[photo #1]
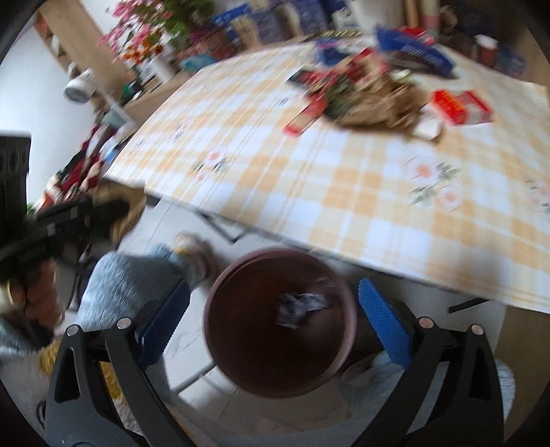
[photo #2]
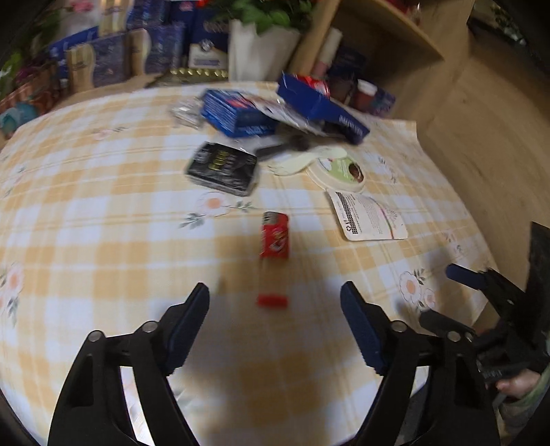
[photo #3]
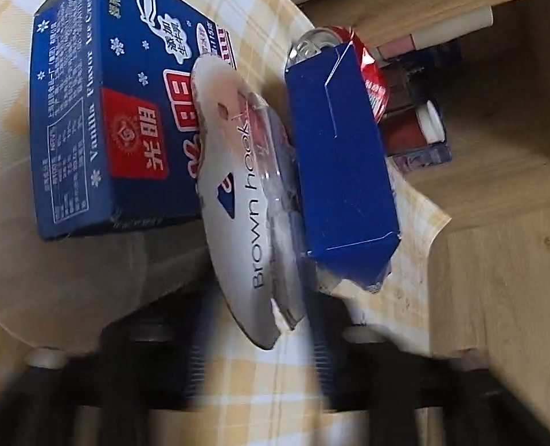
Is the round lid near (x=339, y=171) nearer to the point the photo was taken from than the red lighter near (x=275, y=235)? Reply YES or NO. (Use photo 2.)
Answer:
NO
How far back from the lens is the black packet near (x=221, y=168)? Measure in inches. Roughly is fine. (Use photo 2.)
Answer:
The black packet near (x=221, y=168) is at a depth of 8 in.
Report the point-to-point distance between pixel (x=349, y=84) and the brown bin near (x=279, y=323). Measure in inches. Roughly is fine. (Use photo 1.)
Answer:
Measured point to point, pixel (x=349, y=84) and the brown bin near (x=279, y=323) are 20 in apart.
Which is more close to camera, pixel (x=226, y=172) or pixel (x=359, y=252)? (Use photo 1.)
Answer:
Pixel (x=226, y=172) and pixel (x=359, y=252) differ in depth, and the closer of them is pixel (x=359, y=252).
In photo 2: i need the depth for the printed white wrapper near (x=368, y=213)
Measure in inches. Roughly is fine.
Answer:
Along the camera's viewing axis, the printed white wrapper near (x=368, y=213) is 9 in out.
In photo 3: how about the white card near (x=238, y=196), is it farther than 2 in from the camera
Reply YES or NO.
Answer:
YES
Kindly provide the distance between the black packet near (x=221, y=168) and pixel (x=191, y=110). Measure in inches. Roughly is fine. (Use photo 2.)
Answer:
The distance separating the black packet near (x=221, y=168) and pixel (x=191, y=110) is roughly 6 in.
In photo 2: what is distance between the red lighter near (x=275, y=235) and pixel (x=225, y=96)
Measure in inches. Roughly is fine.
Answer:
Going straight from the red lighter near (x=275, y=235) to pixel (x=225, y=96) covers 8 in.
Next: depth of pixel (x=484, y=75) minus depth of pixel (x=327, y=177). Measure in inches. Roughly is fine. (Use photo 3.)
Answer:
With pixel (x=327, y=177) set to zero depth, pixel (x=484, y=75) sits at 18 in.
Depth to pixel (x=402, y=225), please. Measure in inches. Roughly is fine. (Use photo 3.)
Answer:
Pixel (x=402, y=225) has a depth from the camera of 20 in.
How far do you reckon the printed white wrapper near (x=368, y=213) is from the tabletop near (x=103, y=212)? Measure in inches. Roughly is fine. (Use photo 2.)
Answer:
The estimated distance from the tabletop near (x=103, y=212) to the printed white wrapper near (x=368, y=213) is 11 in.
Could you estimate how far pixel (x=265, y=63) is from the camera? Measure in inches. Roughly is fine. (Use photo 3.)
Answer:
Pixel (x=265, y=63) appears at a camera distance of 10 in.
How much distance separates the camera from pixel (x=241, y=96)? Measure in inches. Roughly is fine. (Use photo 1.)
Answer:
Along the camera's viewing axis, pixel (x=241, y=96) is 15 in out.
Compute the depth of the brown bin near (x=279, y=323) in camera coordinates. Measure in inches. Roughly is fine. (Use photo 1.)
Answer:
The z-distance from the camera to the brown bin near (x=279, y=323) is 19 in.
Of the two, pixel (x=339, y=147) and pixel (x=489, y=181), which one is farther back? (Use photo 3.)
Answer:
Of pixel (x=339, y=147) and pixel (x=489, y=181), the more remote from the camera is pixel (x=489, y=181).
